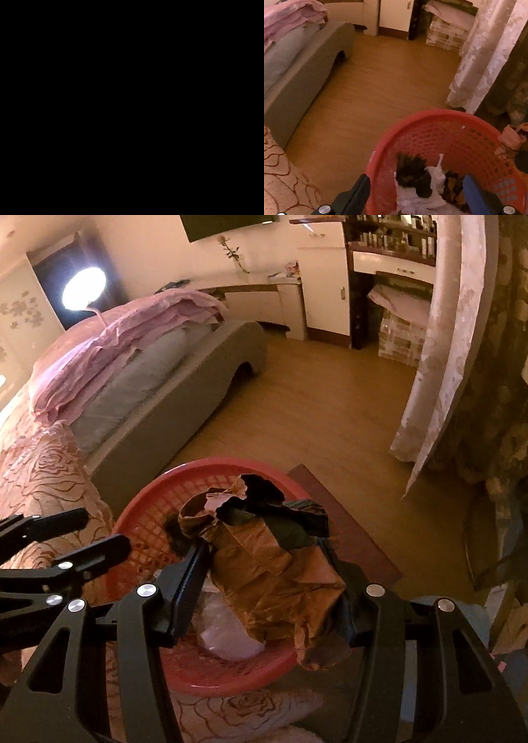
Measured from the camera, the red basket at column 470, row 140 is 22.3 centimetres away.
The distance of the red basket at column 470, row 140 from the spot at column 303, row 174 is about 25.6 centimetres.
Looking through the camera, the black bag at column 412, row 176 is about 19.9 centimetres away.
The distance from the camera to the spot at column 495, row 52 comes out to 51.7 centimetres.
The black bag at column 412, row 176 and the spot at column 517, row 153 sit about 13.2 centimetres from each other.
